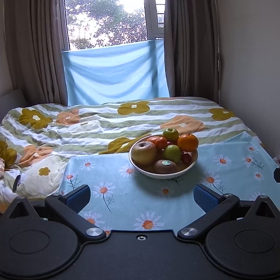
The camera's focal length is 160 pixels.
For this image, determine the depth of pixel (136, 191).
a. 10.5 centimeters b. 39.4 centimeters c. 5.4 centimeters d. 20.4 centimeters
b
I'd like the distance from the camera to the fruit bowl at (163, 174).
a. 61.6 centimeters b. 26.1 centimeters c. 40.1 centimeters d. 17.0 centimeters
c
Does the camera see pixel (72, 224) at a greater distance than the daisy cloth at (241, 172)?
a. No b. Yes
a
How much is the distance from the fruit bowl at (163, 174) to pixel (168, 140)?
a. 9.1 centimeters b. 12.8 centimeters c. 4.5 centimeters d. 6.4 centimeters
b
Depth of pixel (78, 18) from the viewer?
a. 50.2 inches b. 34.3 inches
a
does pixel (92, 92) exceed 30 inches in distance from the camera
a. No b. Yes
b
